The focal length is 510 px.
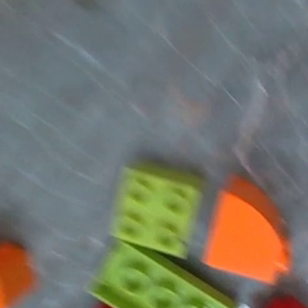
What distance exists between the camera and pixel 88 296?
0.841 ft

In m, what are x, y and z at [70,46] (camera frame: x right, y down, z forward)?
(-0.035, -0.046, 0.235)

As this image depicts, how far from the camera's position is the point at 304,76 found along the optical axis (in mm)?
211

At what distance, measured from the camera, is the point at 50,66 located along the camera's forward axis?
0.785 feet

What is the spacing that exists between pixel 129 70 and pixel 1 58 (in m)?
0.058

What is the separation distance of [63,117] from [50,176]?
0.029 m

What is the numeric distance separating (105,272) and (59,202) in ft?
0.130

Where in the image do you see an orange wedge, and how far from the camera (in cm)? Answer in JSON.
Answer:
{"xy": [245, 232], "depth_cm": 19.8}

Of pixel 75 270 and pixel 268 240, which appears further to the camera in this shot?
pixel 75 270

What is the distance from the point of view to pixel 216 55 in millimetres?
220

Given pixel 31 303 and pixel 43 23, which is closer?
pixel 43 23

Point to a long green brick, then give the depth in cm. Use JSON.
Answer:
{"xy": [161, 300], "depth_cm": 23.6}

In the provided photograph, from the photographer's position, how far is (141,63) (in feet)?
0.750

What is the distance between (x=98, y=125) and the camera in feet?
0.783

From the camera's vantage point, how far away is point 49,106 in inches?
9.57

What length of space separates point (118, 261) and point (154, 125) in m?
0.064

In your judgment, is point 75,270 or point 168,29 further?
point 75,270

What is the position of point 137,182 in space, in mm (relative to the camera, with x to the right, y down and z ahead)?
(-7, 12, 218)

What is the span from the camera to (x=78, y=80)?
0.237 metres
